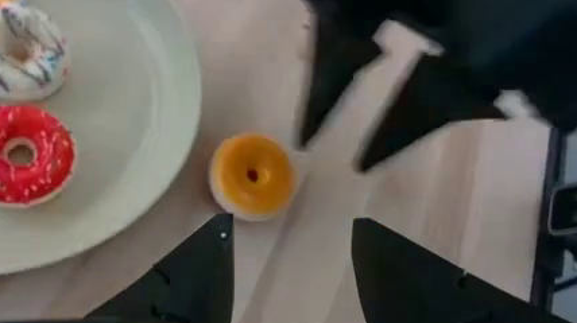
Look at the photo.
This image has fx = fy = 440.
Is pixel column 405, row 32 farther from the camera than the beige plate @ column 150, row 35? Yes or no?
yes

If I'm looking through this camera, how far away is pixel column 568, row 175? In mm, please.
~384 mm

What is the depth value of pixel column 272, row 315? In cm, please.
~23.8 cm

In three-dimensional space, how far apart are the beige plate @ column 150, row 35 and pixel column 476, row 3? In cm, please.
~18.2 cm

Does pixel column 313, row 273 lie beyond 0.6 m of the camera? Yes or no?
no

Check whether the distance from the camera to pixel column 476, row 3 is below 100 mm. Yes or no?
no

